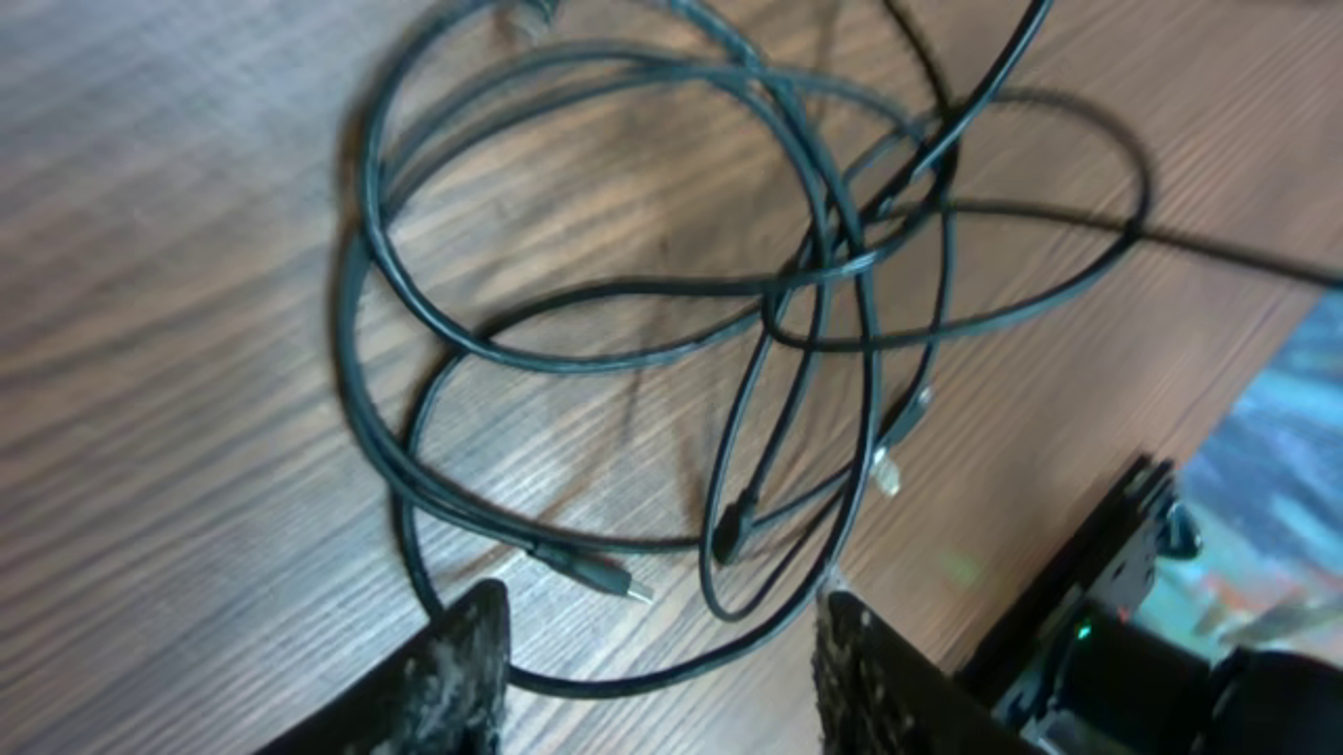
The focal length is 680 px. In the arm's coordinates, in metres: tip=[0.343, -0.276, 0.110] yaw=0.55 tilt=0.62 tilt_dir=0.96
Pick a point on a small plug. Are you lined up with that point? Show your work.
Small plug: at (590, 569)
Going straight down, the gripper lands at: (439, 418)
Gap right in the image ≈ 0.046 m
Gap up in the image ≈ -0.060 m
Image right, in the arm's axes = (cos(yaw), sin(yaw)) = (cos(0.55), sin(0.55)) = (0.853, 0.523)
Image up, in the arm's axes = (-sin(yaw), cos(yaw)) = (-0.523, 0.853)
Move = gap right × image right + gap up × image up = 0.046 × (0.853, 0.523) + (-0.060) × (-0.523, 0.853) = (0.071, -0.027) m
Goal = tip + move = (0.343, -0.276) + (0.071, -0.027) = (0.414, -0.303) m
Distance to move = √(0.071² + (-0.027)²) = 0.076 m
Lined up (within 0.02 m)? 0.076 ≥ 0.02, so no
